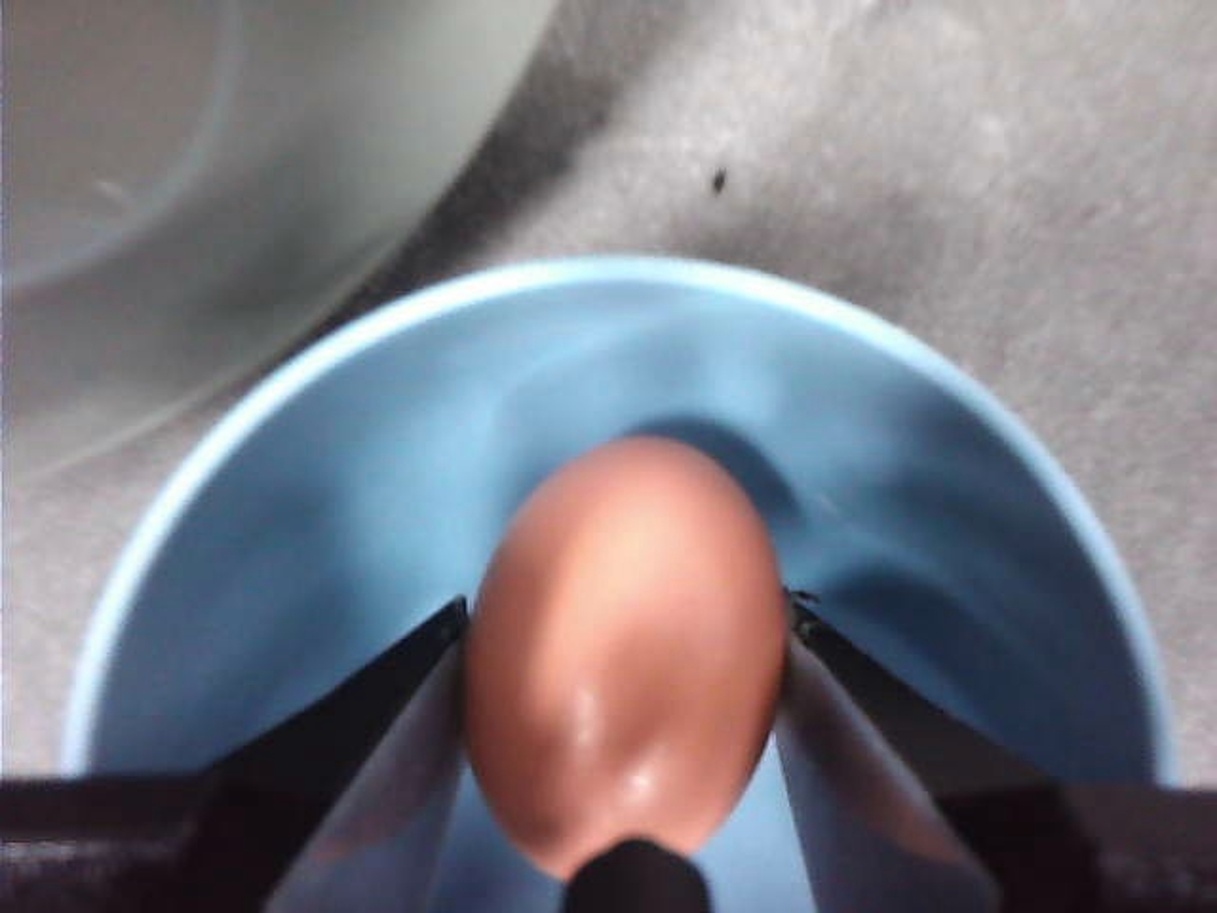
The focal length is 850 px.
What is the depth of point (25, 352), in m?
0.118
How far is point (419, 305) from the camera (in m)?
0.093
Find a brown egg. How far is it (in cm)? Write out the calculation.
Location: (628, 641)
Edges: (466, 652), (781, 664)
Apparent size = √((781 - 466)² + (664 - 652)²) = 315 px
Physical size ≈ 4.1 cm
Distance from the camera = focal length · physical size / apparent size = 850 · 4.1 / 315 = 11.1 cm
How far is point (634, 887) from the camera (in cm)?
6.7
